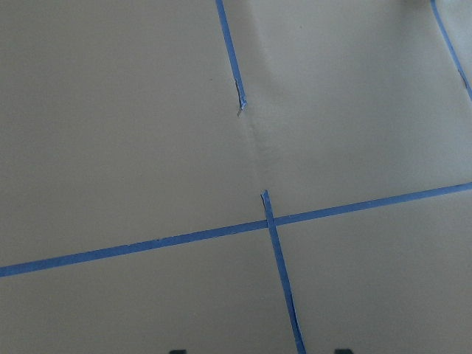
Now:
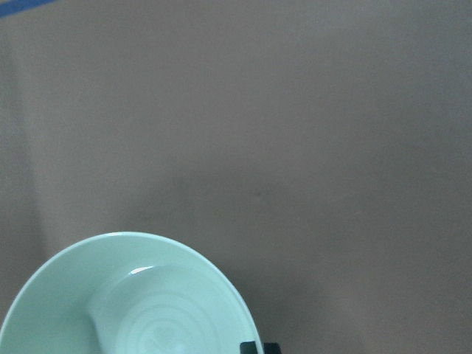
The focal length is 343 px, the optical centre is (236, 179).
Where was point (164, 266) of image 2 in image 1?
out of view
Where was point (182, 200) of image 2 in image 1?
out of view
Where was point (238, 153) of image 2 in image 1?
out of view
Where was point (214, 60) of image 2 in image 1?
[107, 330]
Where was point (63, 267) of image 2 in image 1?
out of view
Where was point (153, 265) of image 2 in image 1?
out of view
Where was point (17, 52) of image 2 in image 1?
out of view
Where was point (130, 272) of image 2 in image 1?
out of view
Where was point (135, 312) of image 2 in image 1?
out of view
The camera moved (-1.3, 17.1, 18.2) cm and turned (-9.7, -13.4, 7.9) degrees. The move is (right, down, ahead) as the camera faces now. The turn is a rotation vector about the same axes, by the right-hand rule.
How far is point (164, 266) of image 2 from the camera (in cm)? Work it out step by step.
Match in image 1: out of view, so can't triangulate
Estimated depth ~ 18.0 cm
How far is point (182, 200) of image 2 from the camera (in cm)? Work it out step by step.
Match in image 1: out of view, so can't triangulate
Estimated depth ~ 19.1 cm
